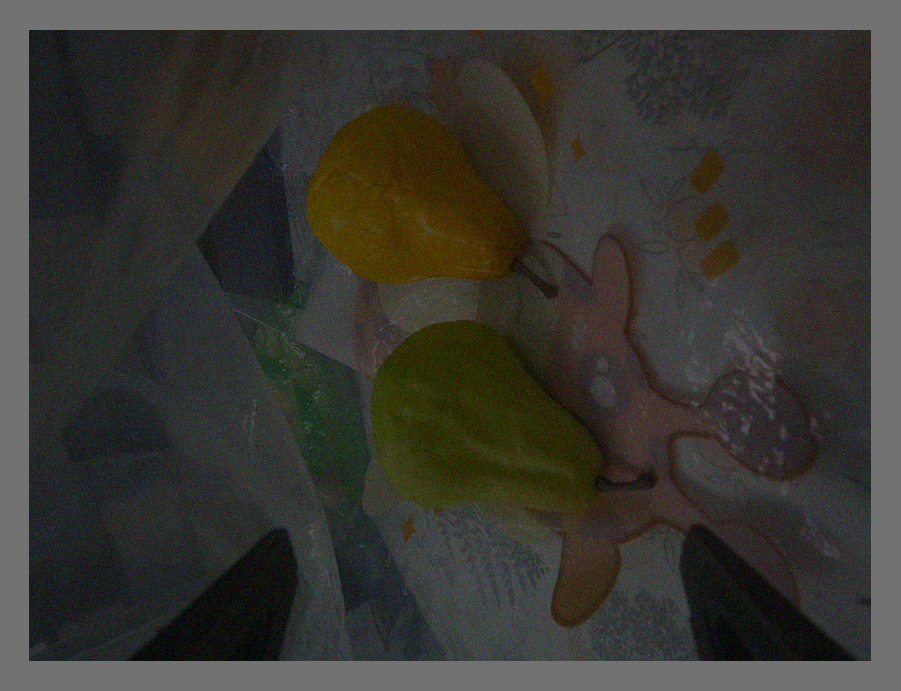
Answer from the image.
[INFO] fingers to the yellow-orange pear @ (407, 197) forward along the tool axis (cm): 8.7
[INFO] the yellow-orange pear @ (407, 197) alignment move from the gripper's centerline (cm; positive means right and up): (-2.7, 5.4)
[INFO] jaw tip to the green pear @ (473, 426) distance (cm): 5.2
